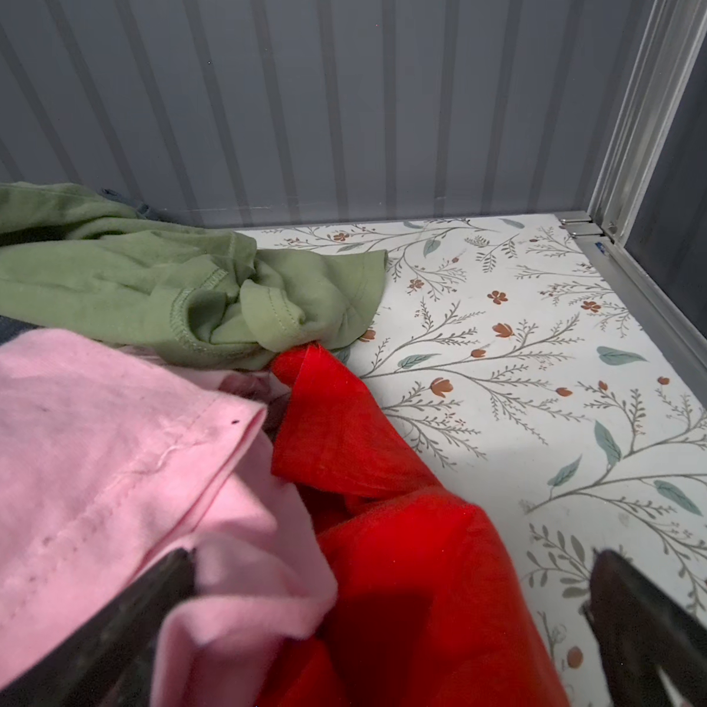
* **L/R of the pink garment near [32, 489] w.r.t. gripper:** left
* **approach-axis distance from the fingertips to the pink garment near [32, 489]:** 0.011 meters
